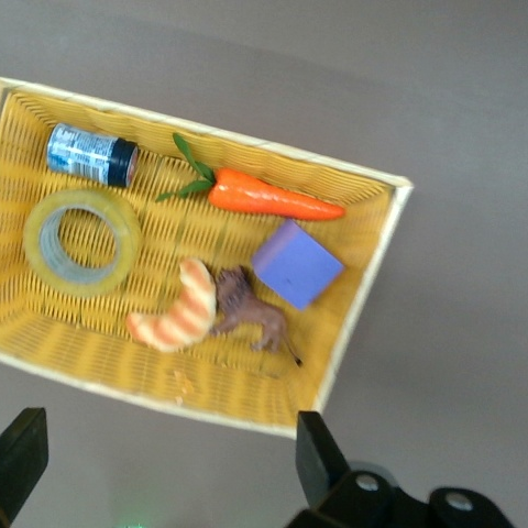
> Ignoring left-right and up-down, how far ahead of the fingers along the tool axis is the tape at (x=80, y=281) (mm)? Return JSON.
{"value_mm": 283}
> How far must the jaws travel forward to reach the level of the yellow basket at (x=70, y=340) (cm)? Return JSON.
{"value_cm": 28.9}
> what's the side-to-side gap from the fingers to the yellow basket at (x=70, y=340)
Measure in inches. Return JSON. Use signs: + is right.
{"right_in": -5.1}
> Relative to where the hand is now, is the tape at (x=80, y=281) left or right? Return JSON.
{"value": "left"}
